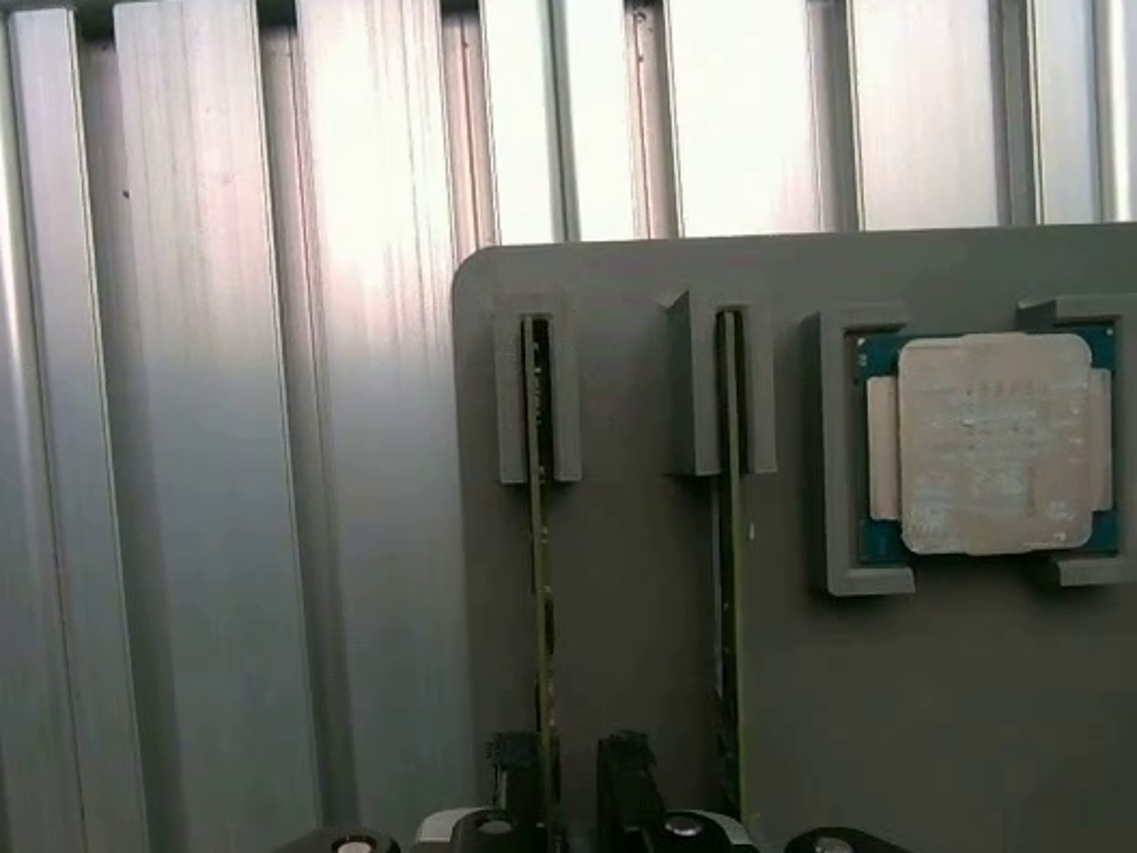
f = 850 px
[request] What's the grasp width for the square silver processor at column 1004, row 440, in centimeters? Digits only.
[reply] 4.8
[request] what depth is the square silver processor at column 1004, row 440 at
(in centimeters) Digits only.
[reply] 16.5
